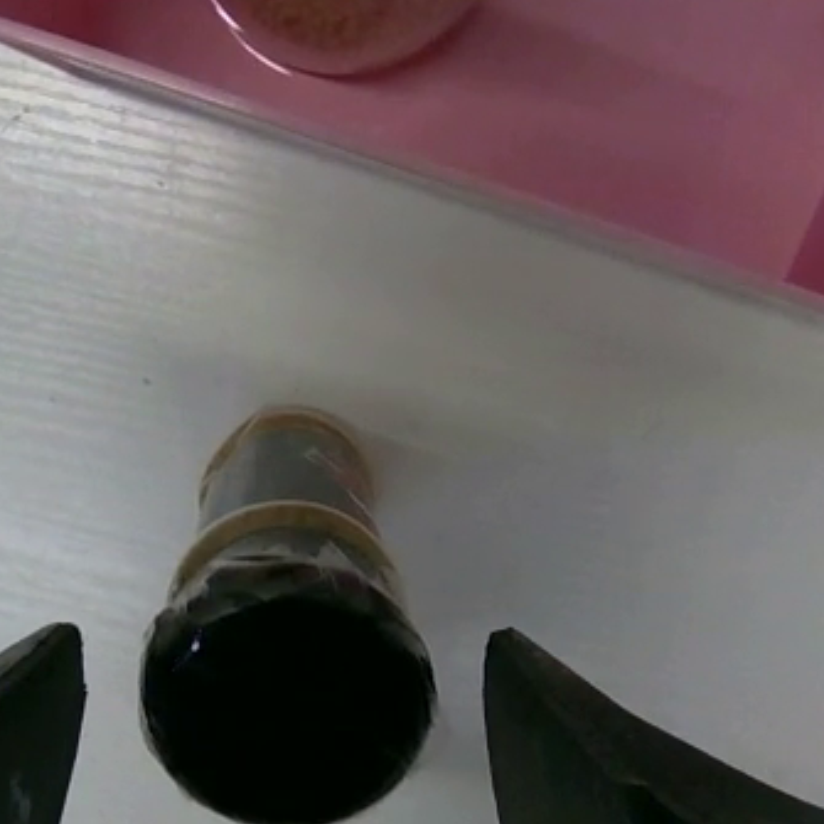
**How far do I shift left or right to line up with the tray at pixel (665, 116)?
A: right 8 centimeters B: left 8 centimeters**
A

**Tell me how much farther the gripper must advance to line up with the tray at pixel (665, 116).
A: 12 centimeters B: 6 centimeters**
A

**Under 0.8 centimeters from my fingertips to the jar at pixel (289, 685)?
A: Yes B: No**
B

